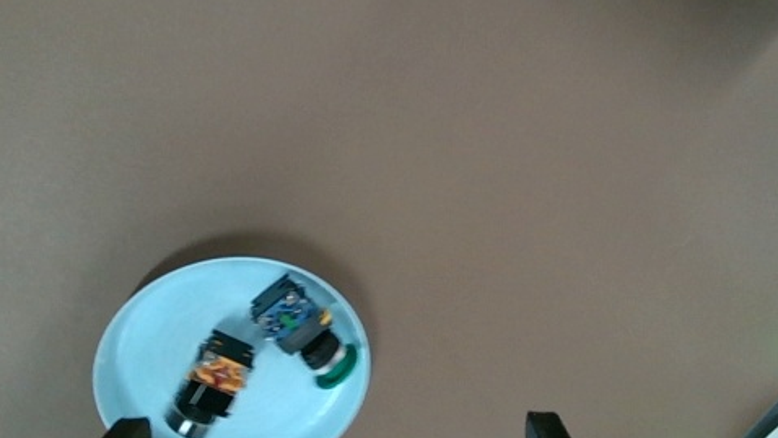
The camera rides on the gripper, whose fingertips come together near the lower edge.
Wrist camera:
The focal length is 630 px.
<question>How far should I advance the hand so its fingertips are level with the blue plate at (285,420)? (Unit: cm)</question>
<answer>30.2 centimetres.</answer>
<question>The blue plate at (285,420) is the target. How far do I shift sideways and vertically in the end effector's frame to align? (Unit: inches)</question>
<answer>Left by 2.5 inches, then down by 5.6 inches.</answer>
